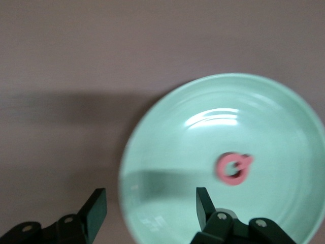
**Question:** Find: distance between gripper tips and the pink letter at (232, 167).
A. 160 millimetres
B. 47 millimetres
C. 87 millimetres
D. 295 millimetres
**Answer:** C.

